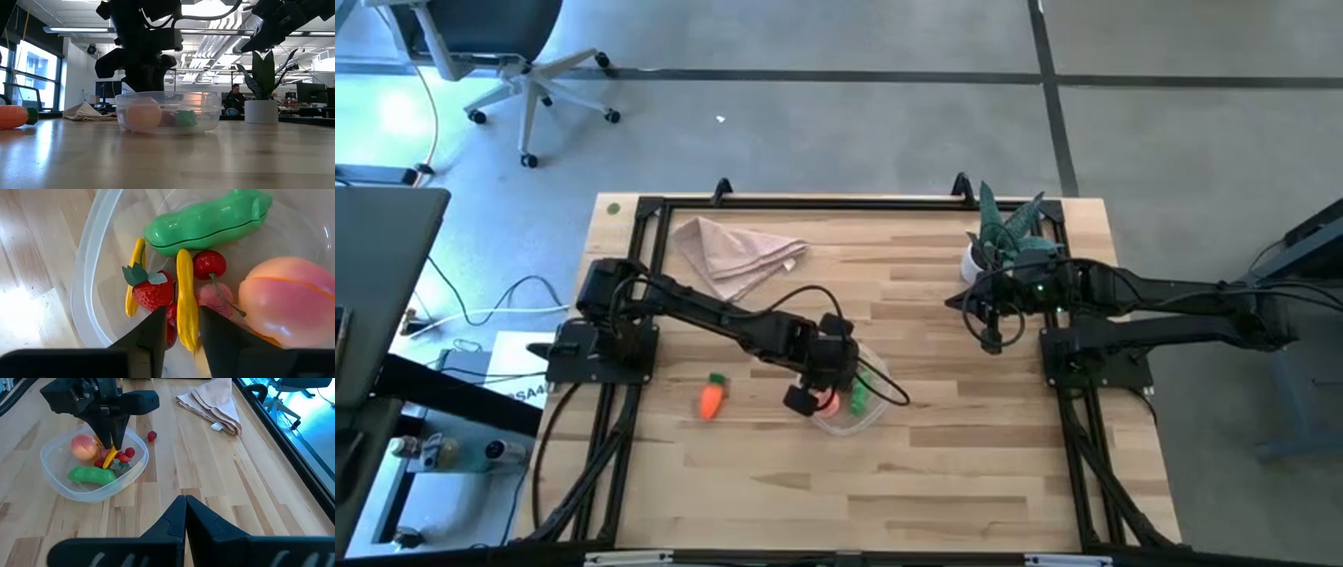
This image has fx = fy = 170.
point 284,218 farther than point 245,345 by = 6.6 cm.
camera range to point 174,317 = 11.8 cm.
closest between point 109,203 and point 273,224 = Point 273,224.
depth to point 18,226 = 18.9 cm.
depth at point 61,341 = 18.3 cm.
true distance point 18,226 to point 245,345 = 24.4 cm.
